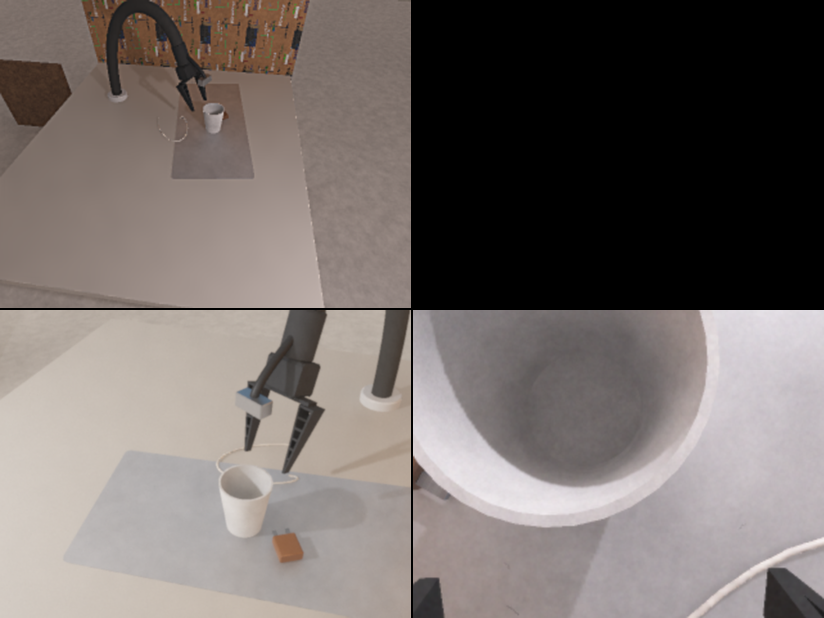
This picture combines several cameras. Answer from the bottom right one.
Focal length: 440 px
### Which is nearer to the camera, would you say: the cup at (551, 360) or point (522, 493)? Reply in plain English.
It's point (522, 493).

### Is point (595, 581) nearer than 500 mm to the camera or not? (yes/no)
yes

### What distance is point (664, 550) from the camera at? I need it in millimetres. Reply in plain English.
Looks like 209 mm.

